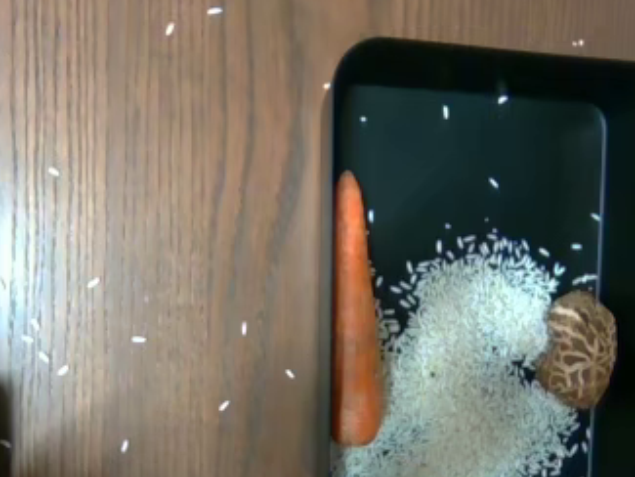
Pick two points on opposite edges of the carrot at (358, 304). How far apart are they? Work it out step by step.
True span ≈ 12.5 cm
Edge pixels: (357, 444), (359, 190)
Span in the image = √((359 − 357)² + (444 − 190)²) = 254 px
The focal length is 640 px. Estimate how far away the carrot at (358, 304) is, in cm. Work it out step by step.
Distance from the camera = focal length × true span ÷ span in the image = 640 × 12.5 ÷ 254 = 31.5 cm
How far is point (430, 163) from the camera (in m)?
0.334
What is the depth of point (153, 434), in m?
0.319
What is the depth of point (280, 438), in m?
0.333
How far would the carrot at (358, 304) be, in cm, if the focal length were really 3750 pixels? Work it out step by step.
Distance from the camera = focal length × true span ÷ span in the image = 3750 × 12.5 ÷ 254 = 184.5 cm
